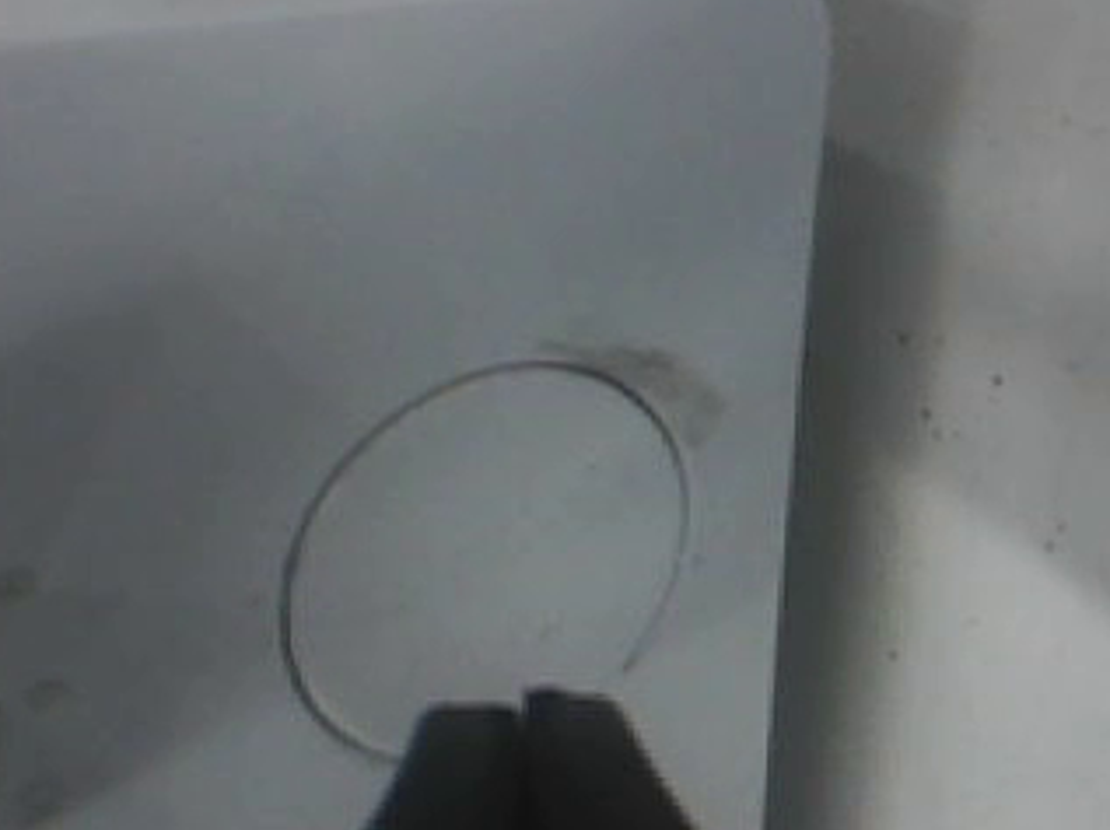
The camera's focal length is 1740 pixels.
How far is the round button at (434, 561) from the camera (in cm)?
14.3
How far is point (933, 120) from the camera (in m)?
0.149
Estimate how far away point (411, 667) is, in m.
0.139
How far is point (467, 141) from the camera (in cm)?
12.5
